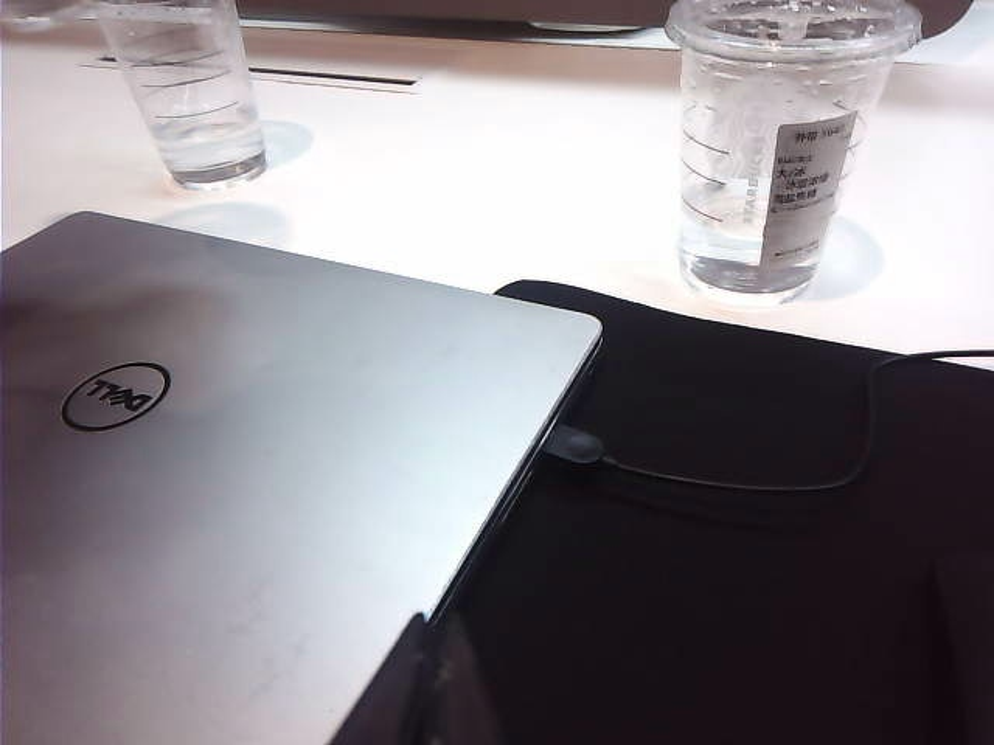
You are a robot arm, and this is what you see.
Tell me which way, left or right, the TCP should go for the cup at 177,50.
The side of the gripper that the cup at 177,50 is on is the left.

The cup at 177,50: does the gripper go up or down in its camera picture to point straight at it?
In the camera picture, the jaws need to travel toward the cup at 177,50 by going up.

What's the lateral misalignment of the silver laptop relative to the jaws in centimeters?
The TCP must translate sideways to align with the silver laptop, by 7.7 centimetres to the left.

